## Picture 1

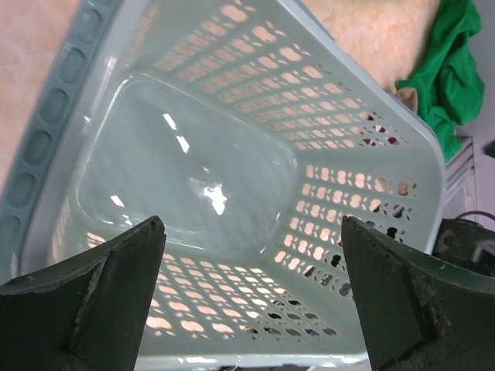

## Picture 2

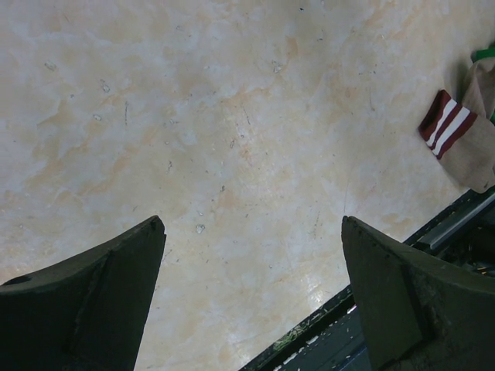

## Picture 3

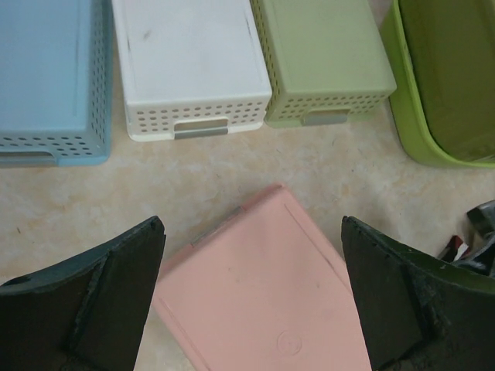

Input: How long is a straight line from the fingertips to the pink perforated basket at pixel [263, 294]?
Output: 18.5 cm
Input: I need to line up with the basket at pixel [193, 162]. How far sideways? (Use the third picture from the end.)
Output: 6.2 cm to the left
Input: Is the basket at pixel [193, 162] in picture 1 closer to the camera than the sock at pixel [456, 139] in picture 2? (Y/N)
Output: Y
